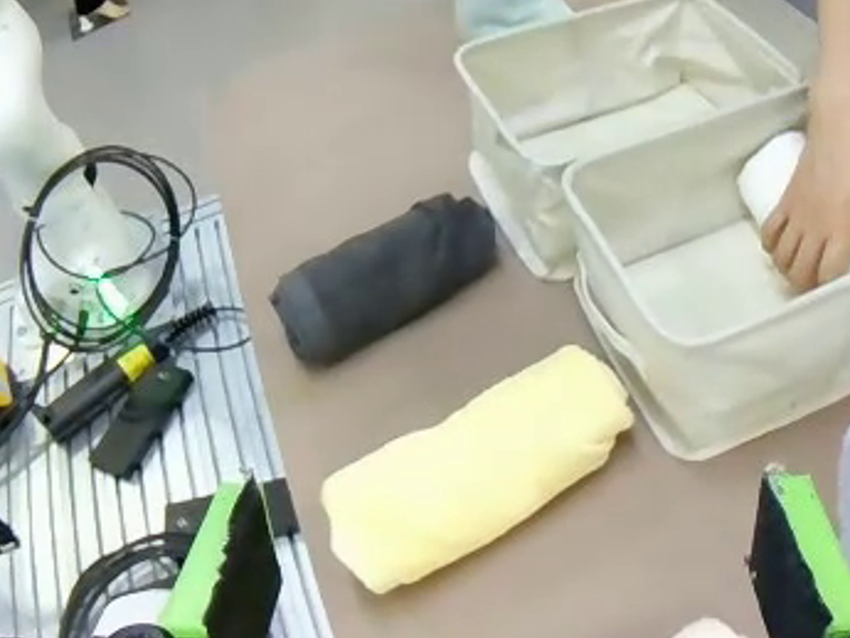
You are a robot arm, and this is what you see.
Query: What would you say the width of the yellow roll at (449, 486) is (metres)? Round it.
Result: 0.09 metres.
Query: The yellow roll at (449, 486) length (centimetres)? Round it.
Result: 24 centimetres.
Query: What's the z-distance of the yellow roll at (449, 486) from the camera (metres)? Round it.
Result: 0.60 metres.
